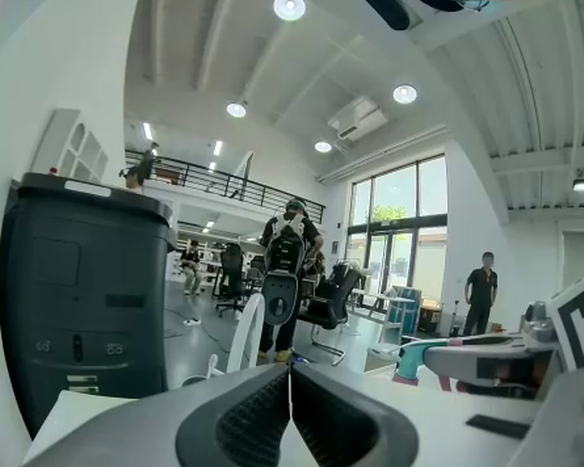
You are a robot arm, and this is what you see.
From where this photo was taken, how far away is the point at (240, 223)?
19.5 feet.
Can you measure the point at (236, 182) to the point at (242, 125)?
5.6 feet.
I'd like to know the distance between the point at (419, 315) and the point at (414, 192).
10.2 feet.
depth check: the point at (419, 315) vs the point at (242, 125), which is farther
The point at (242, 125).
